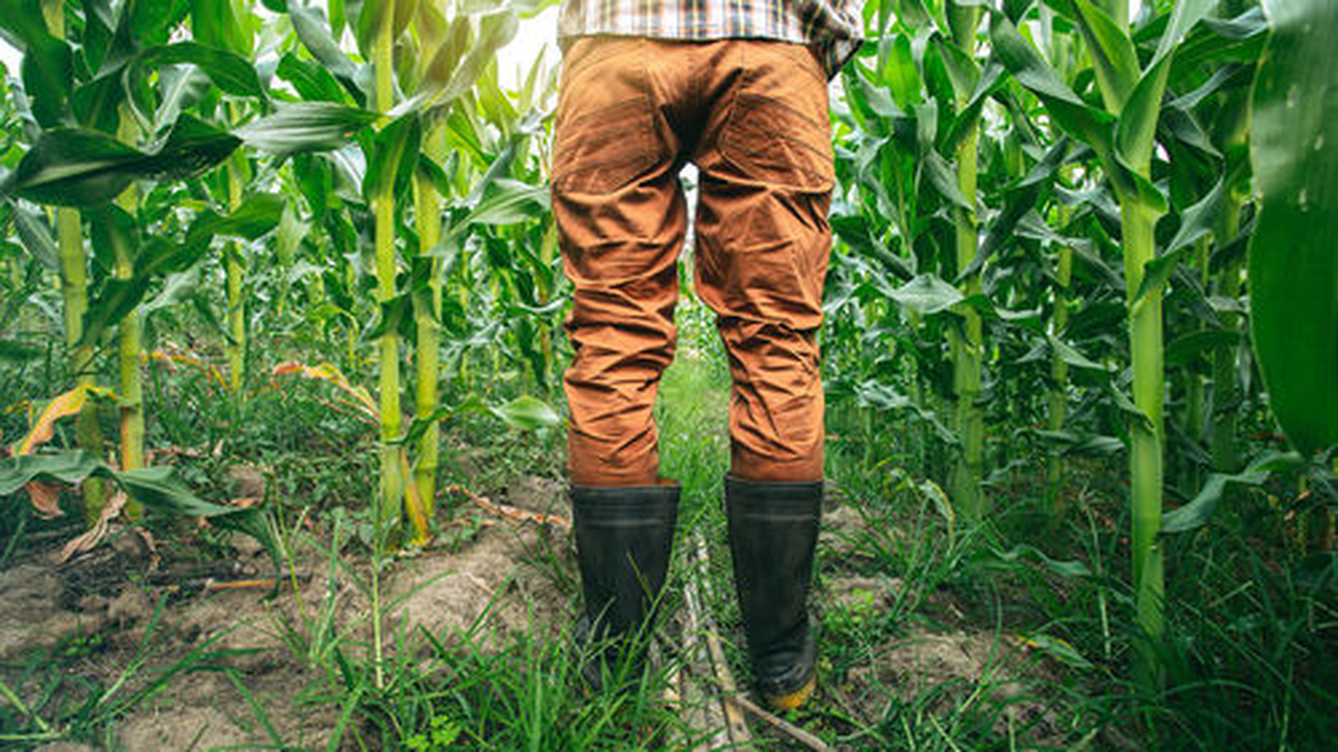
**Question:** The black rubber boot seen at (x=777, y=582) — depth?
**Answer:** 1.061 m

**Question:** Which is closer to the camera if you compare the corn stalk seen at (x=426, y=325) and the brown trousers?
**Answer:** the brown trousers

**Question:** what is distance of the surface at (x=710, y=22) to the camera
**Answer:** 0.991 m

